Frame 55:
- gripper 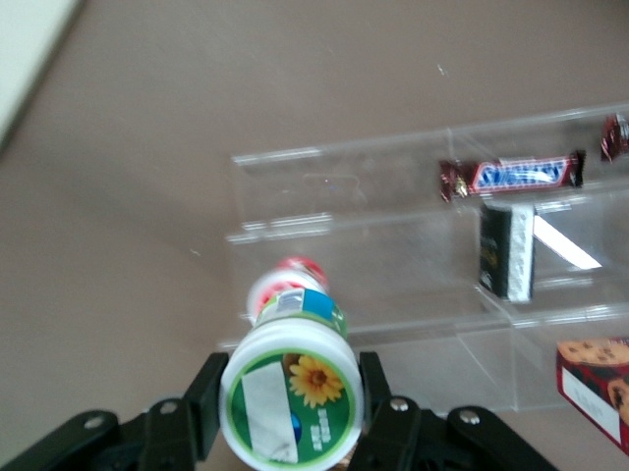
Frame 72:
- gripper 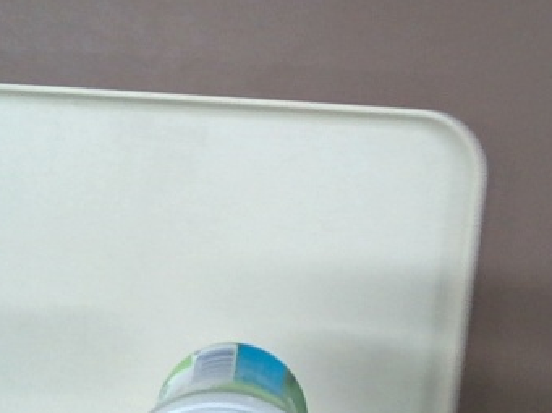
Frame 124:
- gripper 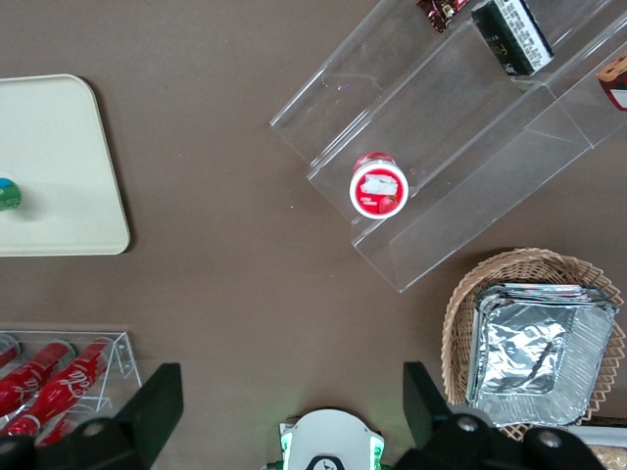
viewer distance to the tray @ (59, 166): 563mm
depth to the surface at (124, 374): 694mm
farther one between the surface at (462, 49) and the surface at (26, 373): the surface at (26, 373)
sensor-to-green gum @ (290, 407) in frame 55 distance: 131mm
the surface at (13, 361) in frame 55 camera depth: 473mm
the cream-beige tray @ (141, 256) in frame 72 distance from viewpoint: 350mm
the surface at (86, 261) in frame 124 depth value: 620mm
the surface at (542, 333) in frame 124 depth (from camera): 498mm
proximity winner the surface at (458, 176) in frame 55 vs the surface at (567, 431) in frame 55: the surface at (458, 176) in frame 55
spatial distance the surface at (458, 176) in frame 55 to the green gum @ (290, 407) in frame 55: 321mm
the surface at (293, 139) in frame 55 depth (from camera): 429mm
